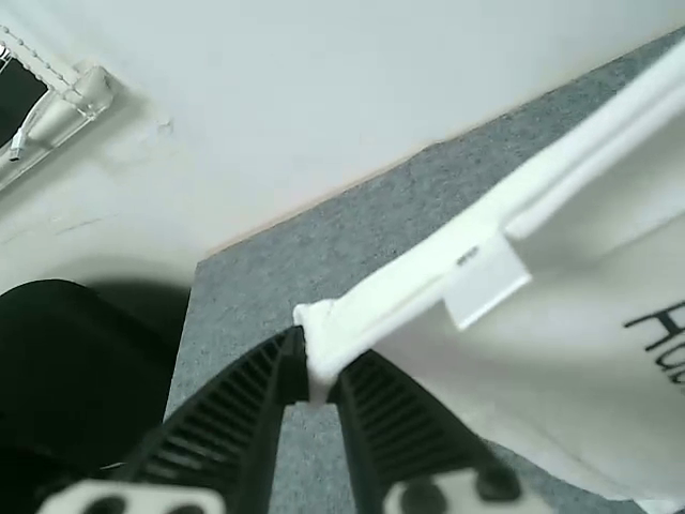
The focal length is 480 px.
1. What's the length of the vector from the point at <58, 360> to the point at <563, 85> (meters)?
~0.663 meters
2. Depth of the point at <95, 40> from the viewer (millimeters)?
~456 millimeters
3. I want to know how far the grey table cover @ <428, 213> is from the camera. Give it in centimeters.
~50.7 centimeters
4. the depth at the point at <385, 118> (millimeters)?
~529 millimeters
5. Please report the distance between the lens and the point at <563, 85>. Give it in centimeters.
~50.4 centimeters
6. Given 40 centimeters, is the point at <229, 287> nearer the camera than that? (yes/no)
no
